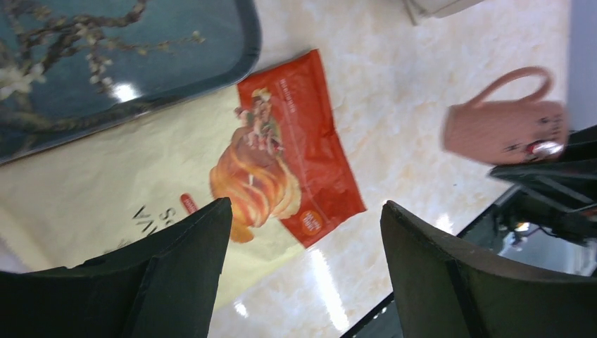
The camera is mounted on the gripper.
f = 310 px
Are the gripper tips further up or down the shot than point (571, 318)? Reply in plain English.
The gripper tips are further up in the shot.
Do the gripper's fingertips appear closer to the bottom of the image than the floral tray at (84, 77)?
Yes.
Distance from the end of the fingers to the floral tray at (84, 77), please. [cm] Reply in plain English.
Distance from the fingertips to the floral tray at (84, 77): 20 centimetres.
